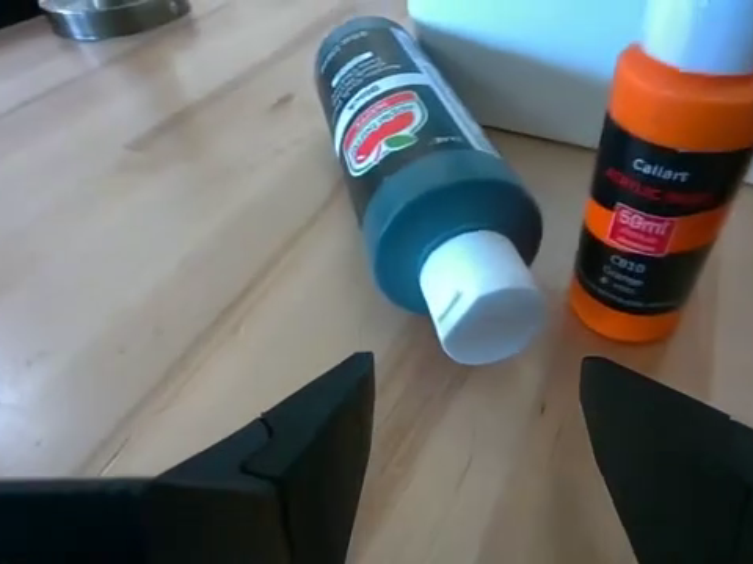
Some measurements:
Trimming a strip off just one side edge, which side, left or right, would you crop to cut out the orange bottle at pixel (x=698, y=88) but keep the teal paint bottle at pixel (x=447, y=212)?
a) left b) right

b

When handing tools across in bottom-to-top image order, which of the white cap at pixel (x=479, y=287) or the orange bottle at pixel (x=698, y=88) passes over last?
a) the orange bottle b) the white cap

a

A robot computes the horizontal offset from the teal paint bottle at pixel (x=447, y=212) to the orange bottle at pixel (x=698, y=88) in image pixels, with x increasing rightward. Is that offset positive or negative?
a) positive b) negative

a

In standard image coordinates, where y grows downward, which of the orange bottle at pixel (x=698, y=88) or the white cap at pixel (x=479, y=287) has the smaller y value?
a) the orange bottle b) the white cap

a

